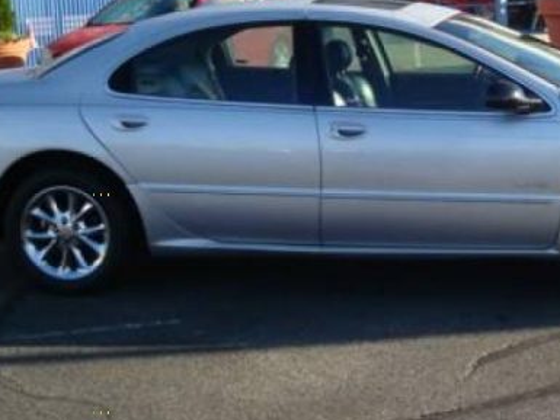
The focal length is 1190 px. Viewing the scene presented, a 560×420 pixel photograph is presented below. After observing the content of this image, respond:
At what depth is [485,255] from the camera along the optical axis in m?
5.75

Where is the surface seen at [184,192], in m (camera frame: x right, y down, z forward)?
(-0.47, -0.09, 5.93)

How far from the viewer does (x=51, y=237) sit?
615cm

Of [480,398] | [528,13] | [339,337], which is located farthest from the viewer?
[528,13]

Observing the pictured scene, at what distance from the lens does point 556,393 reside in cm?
462

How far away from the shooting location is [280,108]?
587 cm

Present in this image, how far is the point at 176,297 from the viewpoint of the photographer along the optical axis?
616 cm

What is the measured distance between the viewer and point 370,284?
20.5 ft

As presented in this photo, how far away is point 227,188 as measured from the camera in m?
5.88

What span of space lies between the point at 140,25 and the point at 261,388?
2327mm

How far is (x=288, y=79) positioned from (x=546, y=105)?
1.28 m

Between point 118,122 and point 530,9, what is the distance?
19.0 m

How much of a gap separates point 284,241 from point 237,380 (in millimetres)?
1111

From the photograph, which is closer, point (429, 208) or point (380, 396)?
point (380, 396)

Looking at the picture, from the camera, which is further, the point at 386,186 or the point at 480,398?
the point at 386,186

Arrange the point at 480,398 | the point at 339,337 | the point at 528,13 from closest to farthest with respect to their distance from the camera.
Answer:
the point at 480,398
the point at 339,337
the point at 528,13

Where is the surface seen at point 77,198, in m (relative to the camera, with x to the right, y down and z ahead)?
(-1.01, -0.06, 6.11)

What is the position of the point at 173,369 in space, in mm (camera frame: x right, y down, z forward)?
(-441, 668, 5118)

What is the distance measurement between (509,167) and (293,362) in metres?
1.40

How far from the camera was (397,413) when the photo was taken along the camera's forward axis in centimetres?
453

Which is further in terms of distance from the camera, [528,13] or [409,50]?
[528,13]

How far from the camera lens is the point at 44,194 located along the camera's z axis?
20.1ft

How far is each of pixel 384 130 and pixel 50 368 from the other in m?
1.88
